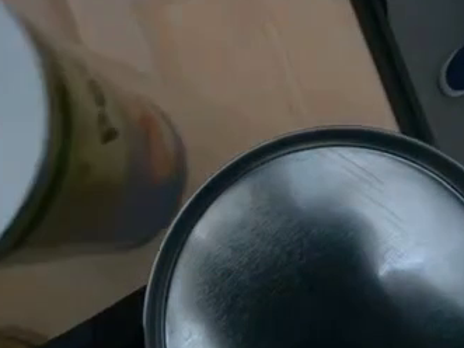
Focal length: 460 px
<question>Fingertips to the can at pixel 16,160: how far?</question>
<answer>7.6 cm</answer>
